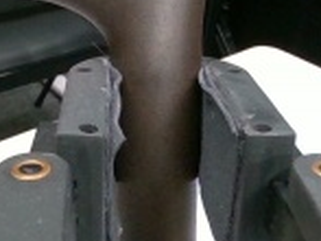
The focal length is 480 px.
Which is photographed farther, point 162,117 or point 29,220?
point 162,117

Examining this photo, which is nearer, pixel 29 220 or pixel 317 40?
pixel 29 220

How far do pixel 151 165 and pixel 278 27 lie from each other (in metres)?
1.285

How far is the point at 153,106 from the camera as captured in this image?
100mm

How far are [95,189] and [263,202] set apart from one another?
2.9 centimetres

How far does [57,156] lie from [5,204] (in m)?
0.015

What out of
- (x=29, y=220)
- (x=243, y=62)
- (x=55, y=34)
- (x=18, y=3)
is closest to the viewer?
(x=29, y=220)

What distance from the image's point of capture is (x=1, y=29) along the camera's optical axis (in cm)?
100.5

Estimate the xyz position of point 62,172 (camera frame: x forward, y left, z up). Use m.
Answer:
(0.073, 0.015, -0.008)

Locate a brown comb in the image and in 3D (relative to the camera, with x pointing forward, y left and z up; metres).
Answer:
[151,1], at (0.096, 0.002, 0.024)

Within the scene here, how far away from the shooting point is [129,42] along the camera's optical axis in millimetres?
98

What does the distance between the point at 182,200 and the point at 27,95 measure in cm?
155.1

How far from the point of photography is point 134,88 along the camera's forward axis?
10.0cm

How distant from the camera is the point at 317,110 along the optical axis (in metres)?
0.434

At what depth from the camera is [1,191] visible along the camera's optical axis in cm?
6.8

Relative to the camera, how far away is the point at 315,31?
1.221 meters

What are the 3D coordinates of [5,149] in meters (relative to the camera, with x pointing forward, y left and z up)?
(0.372, 0.124, -0.023)

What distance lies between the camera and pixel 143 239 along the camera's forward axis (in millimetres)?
104
